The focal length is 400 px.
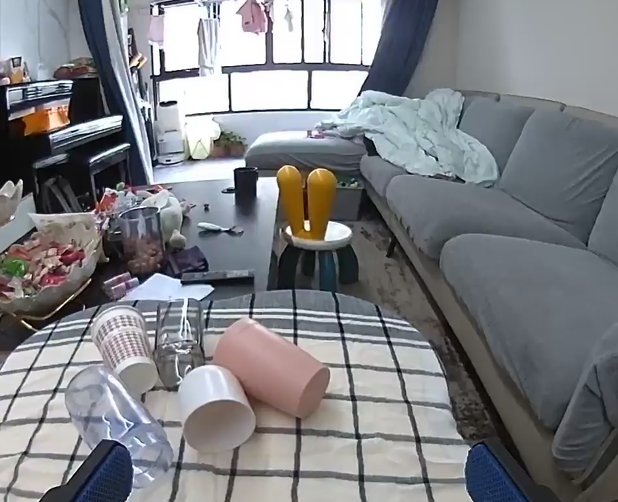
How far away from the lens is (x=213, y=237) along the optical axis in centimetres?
109.1

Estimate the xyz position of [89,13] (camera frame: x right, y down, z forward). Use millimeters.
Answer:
(-1842, -2198, 2709)

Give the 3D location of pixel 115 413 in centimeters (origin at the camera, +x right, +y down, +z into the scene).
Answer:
(-16.8, 13.4, 29.8)

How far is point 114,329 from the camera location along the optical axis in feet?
1.366

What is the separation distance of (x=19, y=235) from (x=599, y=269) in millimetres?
2679

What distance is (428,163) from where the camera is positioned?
1.914 meters

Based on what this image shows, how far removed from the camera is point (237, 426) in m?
0.336

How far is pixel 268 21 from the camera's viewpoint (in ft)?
12.187

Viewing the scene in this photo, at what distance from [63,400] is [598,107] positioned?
2189mm

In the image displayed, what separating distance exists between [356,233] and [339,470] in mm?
1989

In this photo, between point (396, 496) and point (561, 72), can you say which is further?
point (561, 72)

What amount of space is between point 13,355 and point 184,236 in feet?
2.194

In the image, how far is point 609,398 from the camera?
41.3 centimetres

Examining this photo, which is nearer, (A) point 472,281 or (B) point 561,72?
(A) point 472,281

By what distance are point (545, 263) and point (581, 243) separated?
1.515 feet

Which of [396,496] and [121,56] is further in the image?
[121,56]

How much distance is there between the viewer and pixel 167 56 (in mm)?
4093

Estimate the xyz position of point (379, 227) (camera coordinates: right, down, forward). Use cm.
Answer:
(40.9, -14.3, 233.9)

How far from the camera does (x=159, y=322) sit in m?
0.444

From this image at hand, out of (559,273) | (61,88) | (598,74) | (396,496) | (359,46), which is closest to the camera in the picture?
(396,496)

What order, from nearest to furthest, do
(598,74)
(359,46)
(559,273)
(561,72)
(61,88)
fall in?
(559,273)
(598,74)
(561,72)
(61,88)
(359,46)

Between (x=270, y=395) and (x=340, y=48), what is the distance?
471.8cm

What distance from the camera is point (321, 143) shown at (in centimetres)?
256.1
